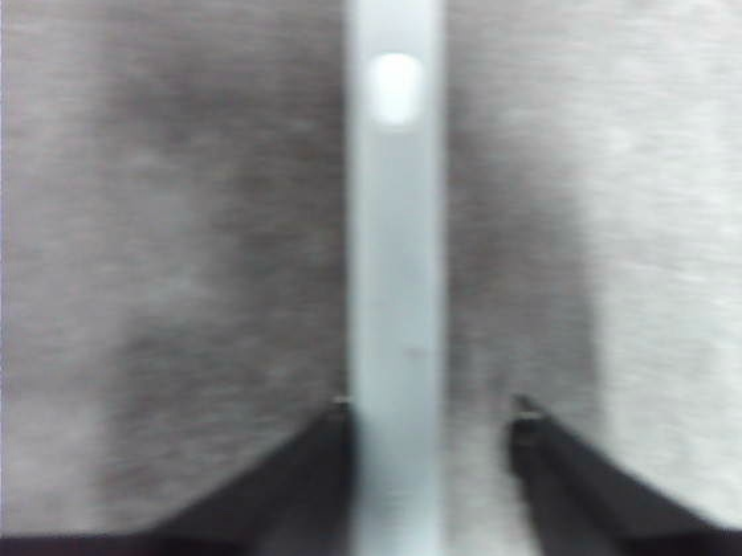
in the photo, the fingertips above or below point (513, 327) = below
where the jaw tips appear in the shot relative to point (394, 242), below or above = below
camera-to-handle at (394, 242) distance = 12.4 cm
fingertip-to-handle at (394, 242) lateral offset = 0.9 cm to the left
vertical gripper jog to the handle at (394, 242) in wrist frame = 3.8 cm up
